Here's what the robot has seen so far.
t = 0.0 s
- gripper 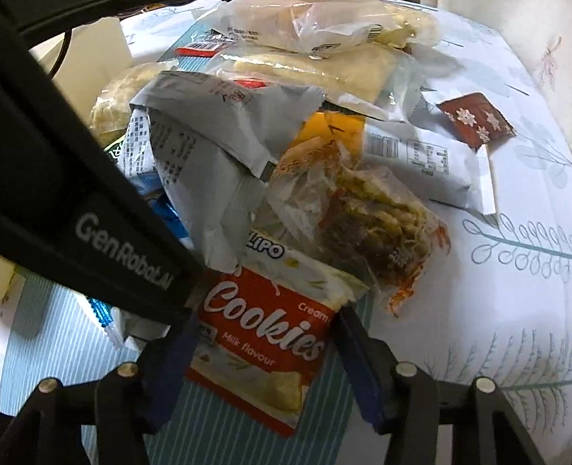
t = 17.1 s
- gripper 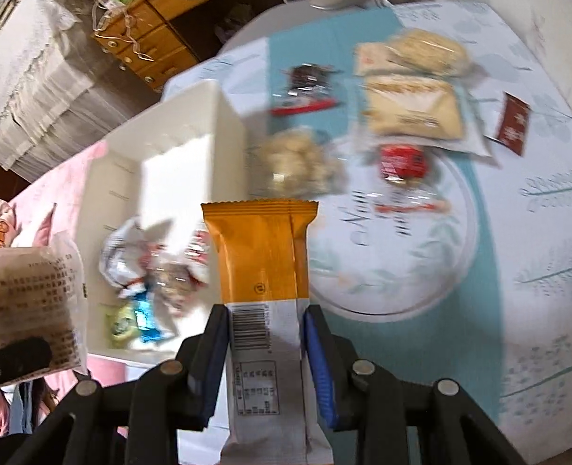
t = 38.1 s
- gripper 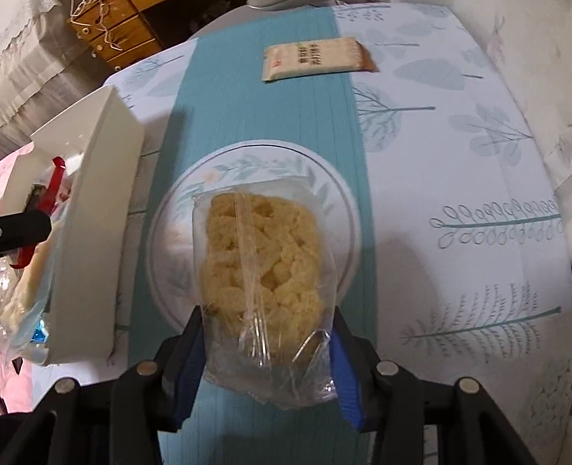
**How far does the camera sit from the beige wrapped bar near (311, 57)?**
Looks like 29 centimetres.

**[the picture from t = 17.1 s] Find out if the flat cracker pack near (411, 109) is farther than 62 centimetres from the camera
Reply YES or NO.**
NO.

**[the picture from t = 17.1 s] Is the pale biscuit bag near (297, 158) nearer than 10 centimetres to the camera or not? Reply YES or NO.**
NO.

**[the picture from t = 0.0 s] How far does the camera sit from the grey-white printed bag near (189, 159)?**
10 centimetres from the camera.

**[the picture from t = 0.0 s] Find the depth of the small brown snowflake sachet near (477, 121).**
Depth: 15 centimetres.

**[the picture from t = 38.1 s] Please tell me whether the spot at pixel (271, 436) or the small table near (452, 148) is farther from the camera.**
The small table near (452, 148) is more distant.

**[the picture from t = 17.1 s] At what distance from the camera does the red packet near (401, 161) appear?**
About 25 centimetres from the camera.

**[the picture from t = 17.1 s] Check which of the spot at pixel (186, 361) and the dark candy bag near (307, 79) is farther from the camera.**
The dark candy bag near (307, 79), by depth.

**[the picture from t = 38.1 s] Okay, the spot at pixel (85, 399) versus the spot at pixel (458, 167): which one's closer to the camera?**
I'd say the spot at pixel (85, 399).

